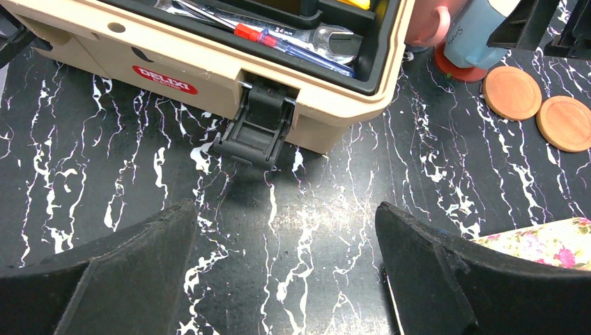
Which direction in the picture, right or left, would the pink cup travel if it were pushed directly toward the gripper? left
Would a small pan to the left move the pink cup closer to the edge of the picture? yes
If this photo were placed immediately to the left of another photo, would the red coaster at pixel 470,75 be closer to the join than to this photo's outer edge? yes
